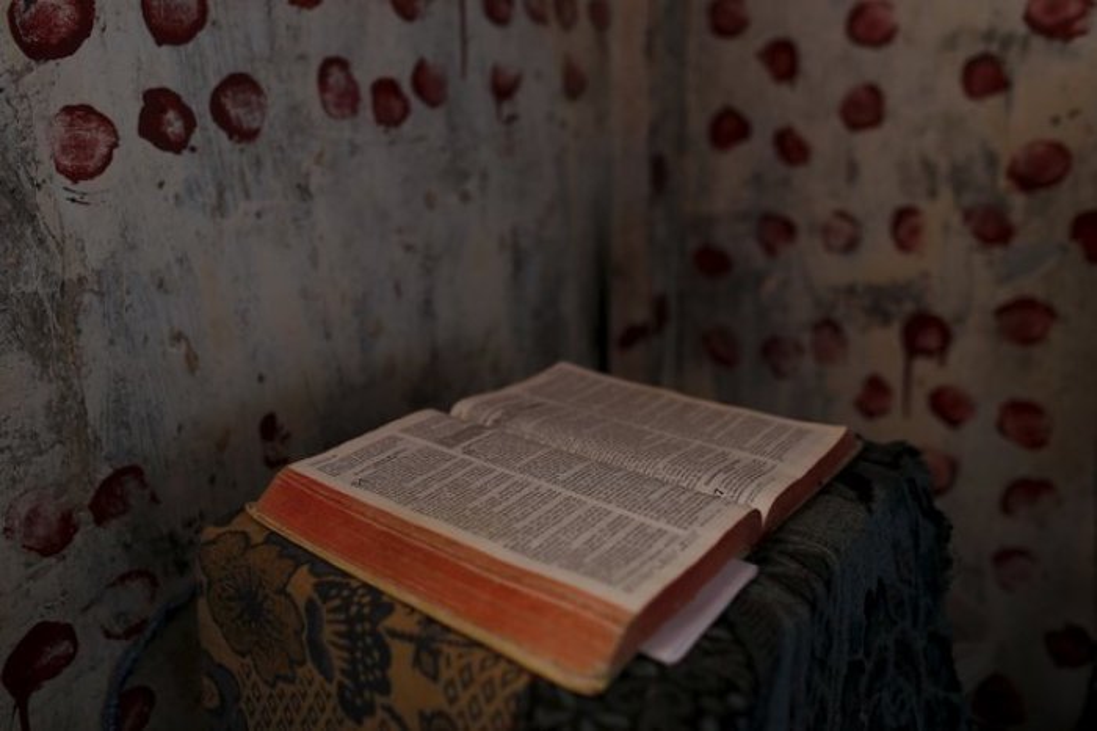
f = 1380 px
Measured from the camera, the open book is 24 in away.
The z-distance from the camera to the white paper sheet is 22 in.
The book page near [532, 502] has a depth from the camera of 24 in.
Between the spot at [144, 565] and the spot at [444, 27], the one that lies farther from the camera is the spot at [444, 27].
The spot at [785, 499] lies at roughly 25 in from the camera.
